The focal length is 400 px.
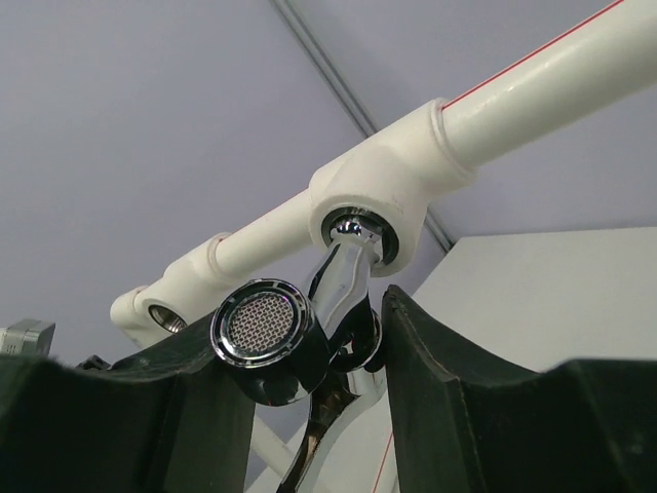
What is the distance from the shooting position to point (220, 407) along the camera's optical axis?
87 millimetres

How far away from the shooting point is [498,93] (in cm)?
12.2

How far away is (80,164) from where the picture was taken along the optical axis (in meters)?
0.638

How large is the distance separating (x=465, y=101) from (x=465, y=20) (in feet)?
1.742

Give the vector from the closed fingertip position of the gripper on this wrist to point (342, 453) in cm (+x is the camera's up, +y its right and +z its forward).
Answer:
(-29.4, 2.1, 45.2)

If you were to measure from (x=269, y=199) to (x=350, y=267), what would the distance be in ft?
2.173

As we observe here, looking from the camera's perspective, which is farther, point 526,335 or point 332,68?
point 332,68

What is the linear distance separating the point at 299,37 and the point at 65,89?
1.400 ft

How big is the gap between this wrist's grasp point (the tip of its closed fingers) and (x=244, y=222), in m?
0.627

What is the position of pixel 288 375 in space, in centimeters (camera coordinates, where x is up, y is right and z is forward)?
(-3.1, -1.0, 9.5)

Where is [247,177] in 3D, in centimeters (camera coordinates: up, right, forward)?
(12.9, -15.4, 75.6)

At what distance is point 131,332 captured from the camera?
0.331 m

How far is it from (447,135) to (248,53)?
727mm

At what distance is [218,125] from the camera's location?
73.2 cm

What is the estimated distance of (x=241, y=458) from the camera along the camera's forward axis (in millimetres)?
109

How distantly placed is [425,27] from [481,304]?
45.1 cm

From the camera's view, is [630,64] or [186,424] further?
[630,64]

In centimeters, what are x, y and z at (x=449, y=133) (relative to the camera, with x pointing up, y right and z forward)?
(3.8, 4.0, 13.4)

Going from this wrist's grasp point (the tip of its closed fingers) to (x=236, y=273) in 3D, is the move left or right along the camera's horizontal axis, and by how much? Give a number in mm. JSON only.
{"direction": "left", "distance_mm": 51}

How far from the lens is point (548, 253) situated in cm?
66.4

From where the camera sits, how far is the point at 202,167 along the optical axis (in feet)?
2.362

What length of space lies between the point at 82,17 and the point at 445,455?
0.812 metres

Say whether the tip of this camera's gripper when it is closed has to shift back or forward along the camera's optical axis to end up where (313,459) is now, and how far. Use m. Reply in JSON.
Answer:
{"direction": "back", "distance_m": 0.022}

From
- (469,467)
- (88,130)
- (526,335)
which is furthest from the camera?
(88,130)

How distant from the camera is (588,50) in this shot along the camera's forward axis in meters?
0.106

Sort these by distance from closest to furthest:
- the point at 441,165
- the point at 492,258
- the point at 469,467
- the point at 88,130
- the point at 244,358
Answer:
the point at 469,467, the point at 244,358, the point at 441,165, the point at 88,130, the point at 492,258

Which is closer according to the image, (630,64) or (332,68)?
(630,64)
